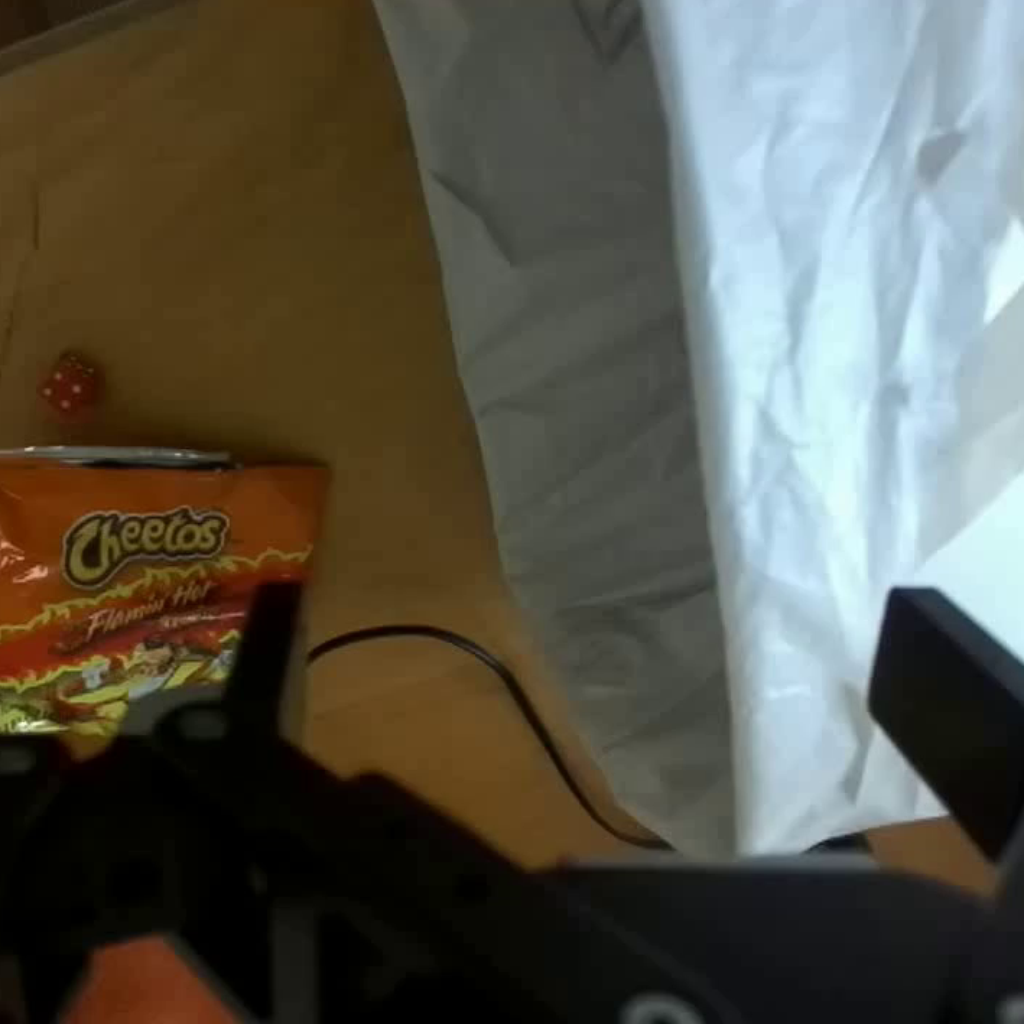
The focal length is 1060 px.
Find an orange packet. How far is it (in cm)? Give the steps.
Pixel: (143, 584)
Endpoints: (145, 692), (156, 449)
Size in pixels = √((156 - 145)² + (692 - 449)²) = 243 px
Real size ≈ 9.0 cm
Distance from the camera = focal length · real size / size in pixels = 1060 · 9.0 / 243 = 39.3 cm
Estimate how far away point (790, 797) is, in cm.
21.6
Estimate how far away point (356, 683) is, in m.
0.44
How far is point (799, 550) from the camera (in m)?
0.20
